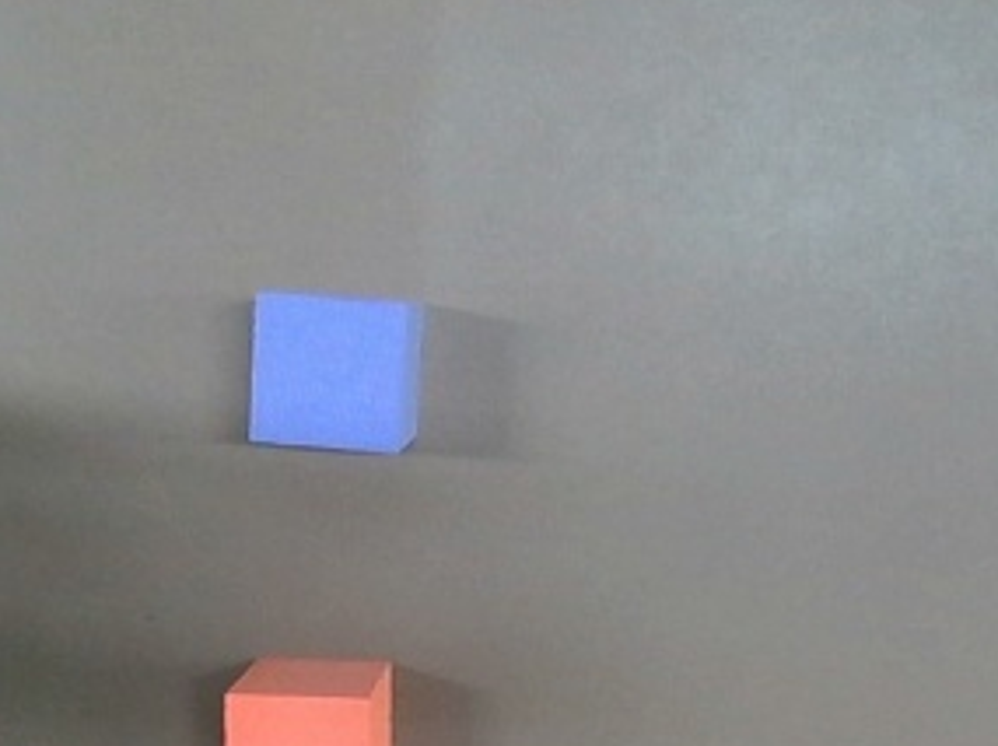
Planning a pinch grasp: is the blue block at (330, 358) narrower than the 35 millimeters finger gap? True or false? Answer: False.
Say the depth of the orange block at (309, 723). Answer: 578 millimeters.
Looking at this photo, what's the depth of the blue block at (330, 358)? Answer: 546 millimeters.
